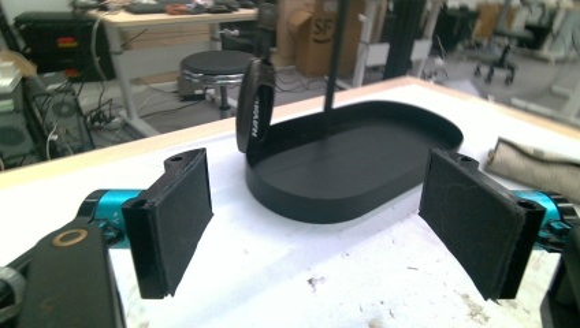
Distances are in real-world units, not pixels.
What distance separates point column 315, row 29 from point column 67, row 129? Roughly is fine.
200 cm
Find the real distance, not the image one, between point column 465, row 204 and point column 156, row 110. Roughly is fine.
212 cm
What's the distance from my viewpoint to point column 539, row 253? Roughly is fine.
25 cm
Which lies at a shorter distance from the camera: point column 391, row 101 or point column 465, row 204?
point column 465, row 204
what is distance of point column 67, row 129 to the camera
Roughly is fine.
134 cm
